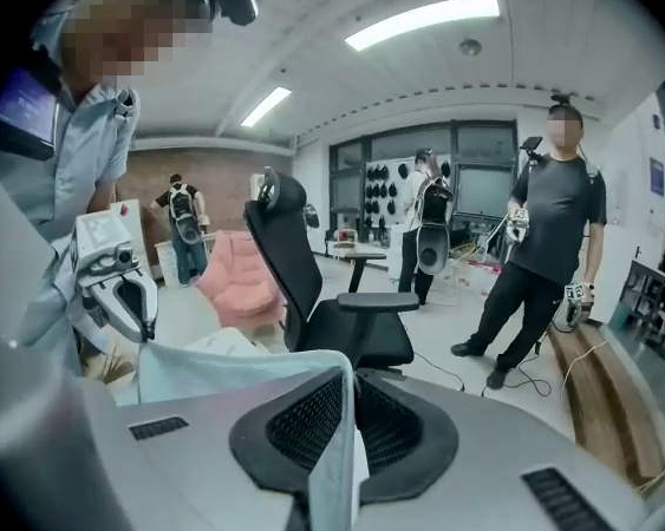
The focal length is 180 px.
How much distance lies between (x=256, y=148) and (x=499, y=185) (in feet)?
14.517

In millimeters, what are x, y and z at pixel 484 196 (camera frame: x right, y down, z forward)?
(2139, -1047, 1974)

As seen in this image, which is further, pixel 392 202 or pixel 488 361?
pixel 392 202

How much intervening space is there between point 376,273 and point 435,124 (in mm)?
2682

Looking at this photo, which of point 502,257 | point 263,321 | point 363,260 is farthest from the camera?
point 502,257

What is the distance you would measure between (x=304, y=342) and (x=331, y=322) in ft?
0.592

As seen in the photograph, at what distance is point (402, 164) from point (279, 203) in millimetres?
3015

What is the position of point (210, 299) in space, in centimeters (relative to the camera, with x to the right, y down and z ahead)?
(-92.9, 23.8, 122.2)

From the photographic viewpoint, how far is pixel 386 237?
3.138 meters

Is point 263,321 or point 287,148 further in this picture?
point 287,148

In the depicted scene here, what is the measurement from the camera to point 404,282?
6.143ft

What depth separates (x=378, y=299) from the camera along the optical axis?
48.6cm

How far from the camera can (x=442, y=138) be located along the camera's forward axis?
7.304ft

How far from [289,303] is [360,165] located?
3.539 meters

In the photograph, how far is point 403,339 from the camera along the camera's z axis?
0.699 m

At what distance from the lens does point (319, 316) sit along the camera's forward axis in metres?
0.879

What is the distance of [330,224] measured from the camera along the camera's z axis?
4.103 meters

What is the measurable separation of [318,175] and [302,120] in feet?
3.828

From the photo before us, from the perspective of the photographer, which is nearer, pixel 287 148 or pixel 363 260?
pixel 363 260

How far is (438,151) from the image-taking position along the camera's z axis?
7.605ft

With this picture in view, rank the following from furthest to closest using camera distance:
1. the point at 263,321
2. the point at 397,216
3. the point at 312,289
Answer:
the point at 397,216, the point at 263,321, the point at 312,289

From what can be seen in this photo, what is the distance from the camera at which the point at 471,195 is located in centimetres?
211.1

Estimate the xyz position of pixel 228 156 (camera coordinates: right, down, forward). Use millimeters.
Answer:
(-2125, -2231, 3148)
